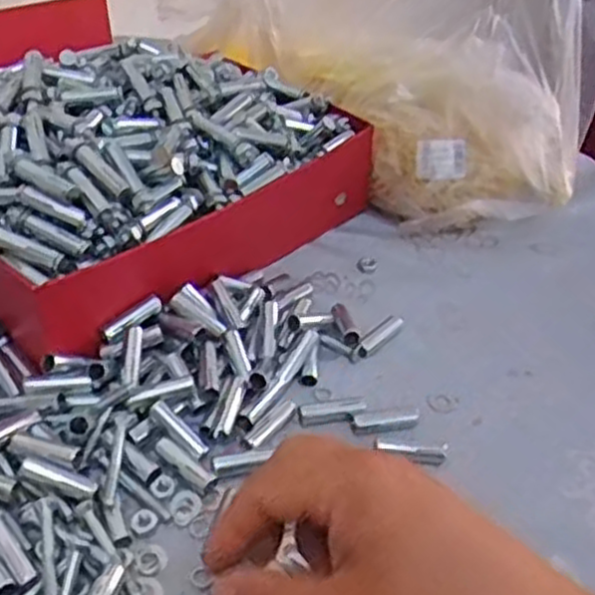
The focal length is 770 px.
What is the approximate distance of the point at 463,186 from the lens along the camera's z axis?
0.603 metres

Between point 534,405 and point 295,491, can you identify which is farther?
point 534,405

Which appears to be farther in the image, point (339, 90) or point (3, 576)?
point (339, 90)

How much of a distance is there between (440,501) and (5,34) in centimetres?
59.6

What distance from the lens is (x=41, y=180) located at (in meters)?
0.449

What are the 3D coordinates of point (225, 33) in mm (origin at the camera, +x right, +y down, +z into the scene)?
(-65, -238, 681)

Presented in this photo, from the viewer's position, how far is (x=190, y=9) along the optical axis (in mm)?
689

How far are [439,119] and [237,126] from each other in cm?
16.2

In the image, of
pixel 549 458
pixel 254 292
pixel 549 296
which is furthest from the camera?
pixel 549 296

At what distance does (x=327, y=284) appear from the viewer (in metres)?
0.561

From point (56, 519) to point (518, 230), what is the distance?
1.349ft

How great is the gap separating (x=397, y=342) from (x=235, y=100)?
0.695 ft

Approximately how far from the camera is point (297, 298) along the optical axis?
52.0 centimetres

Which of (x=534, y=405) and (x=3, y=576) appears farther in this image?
(x=534, y=405)

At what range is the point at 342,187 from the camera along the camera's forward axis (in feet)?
1.931

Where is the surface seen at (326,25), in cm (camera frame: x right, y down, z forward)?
(2.6, -24.6, 68.5)

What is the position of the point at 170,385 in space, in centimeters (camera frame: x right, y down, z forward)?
(-7.2, 5.0, 44.3)

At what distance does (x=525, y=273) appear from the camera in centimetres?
59.5

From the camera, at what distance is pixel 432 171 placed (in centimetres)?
58.7

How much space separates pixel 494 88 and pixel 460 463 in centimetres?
30.1

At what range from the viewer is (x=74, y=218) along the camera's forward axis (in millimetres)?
451

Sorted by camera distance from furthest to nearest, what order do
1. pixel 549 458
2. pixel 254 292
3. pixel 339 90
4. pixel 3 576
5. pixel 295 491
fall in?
pixel 339 90 → pixel 254 292 → pixel 549 458 → pixel 3 576 → pixel 295 491

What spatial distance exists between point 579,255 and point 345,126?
0.689 ft
